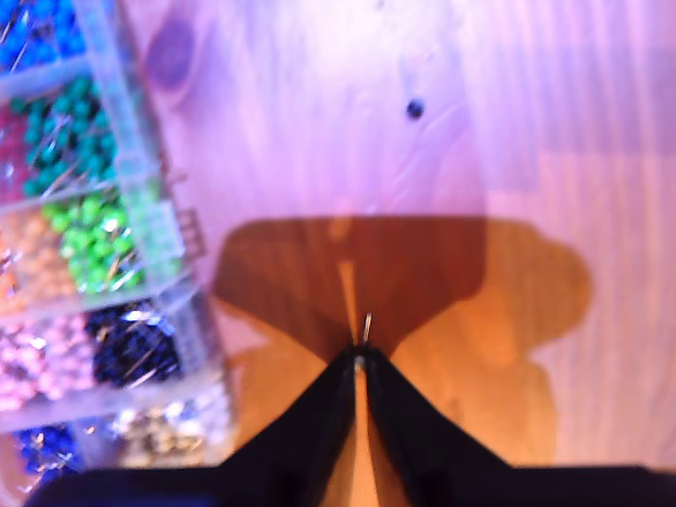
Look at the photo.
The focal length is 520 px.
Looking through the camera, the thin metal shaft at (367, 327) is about 13cm away.
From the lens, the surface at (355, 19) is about 12cm away.
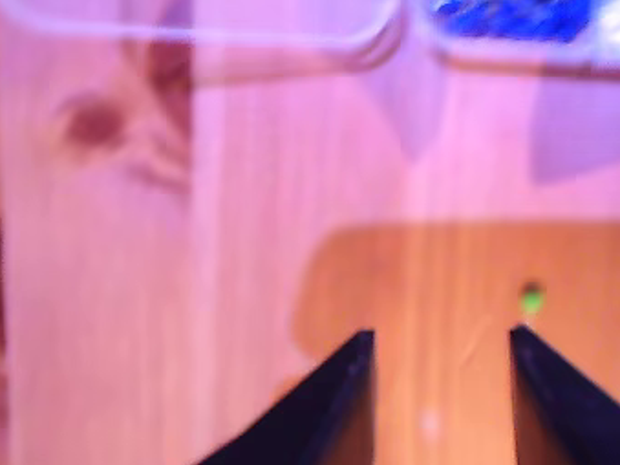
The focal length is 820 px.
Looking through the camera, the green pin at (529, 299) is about 16cm away.
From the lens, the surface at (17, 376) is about 21cm away.
